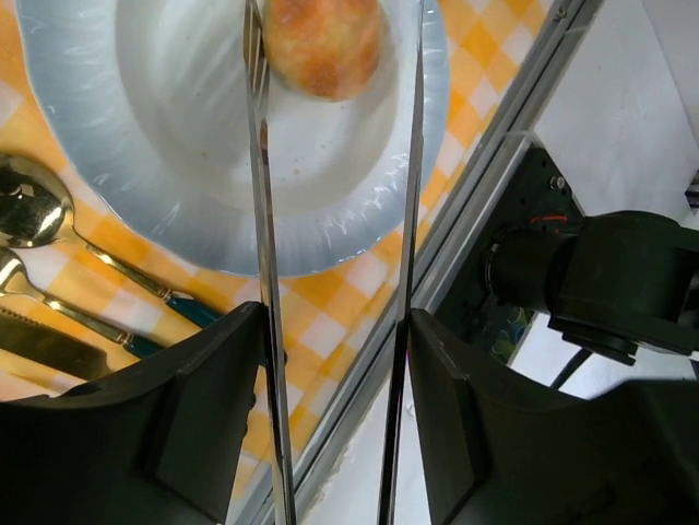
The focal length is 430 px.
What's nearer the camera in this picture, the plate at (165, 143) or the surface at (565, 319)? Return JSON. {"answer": "plate at (165, 143)"}
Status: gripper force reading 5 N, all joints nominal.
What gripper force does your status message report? 5 N
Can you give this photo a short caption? Robot gripper over a table setting
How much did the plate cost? I can't tell the plate's price from a photo.
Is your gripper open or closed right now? My gripper is open, with a gap between its two fingers.
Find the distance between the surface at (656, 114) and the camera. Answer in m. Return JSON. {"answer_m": 0.448}
